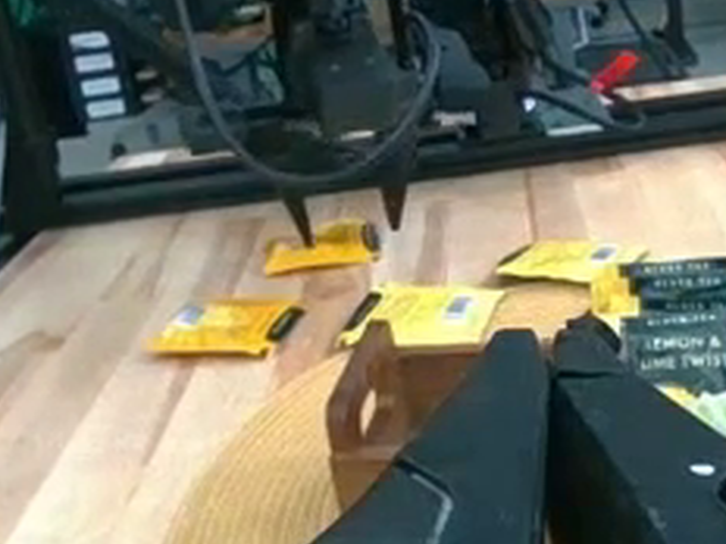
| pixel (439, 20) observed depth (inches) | 27.8 |
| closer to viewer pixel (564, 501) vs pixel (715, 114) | pixel (564, 501) |
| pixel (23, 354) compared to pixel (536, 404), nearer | pixel (536, 404) |
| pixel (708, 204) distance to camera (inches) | 24.6 |
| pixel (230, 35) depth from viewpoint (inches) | 22.9 |
